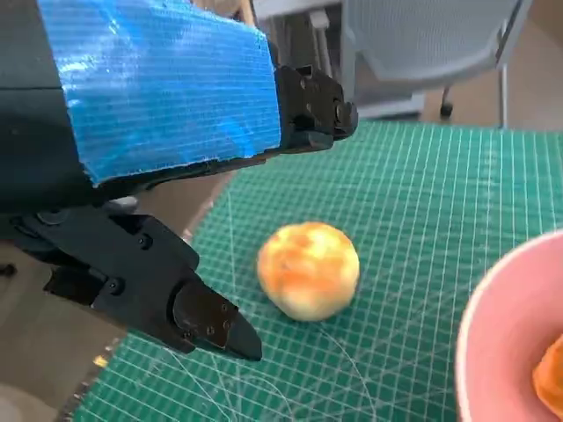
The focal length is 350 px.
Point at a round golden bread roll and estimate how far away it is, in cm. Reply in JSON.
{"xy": [308, 261], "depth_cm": 24.6}
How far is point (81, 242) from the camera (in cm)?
7.0
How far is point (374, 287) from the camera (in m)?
0.273
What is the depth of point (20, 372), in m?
1.054
